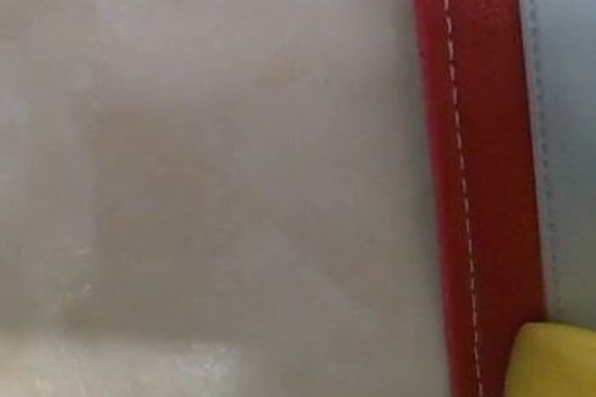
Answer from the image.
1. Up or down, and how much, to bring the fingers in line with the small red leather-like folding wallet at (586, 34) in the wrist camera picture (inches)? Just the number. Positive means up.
1.7
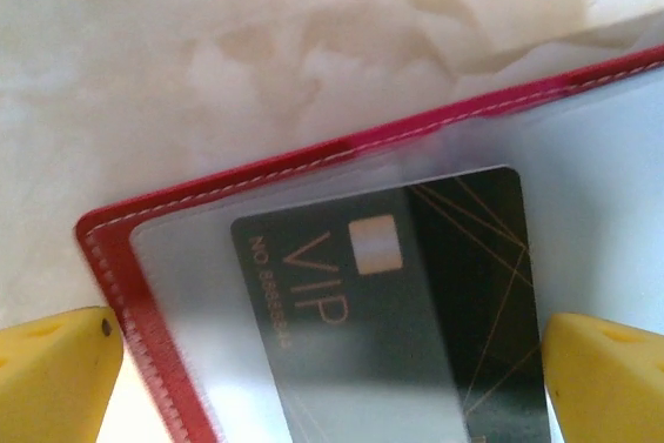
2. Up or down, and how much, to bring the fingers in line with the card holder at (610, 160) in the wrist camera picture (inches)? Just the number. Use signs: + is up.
1.3
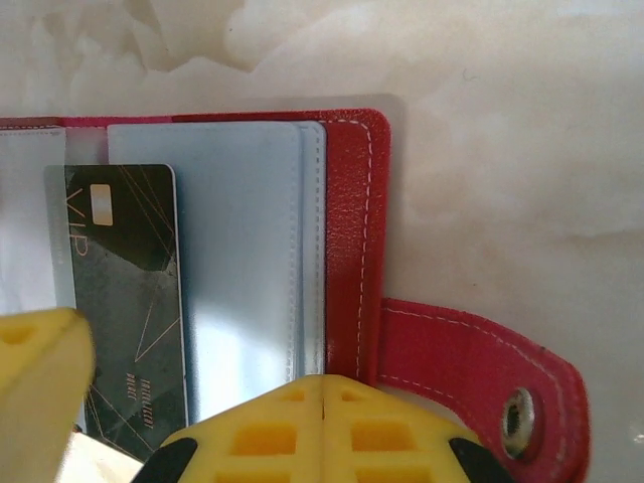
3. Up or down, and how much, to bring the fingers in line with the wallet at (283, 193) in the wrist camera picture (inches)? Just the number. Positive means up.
1.7
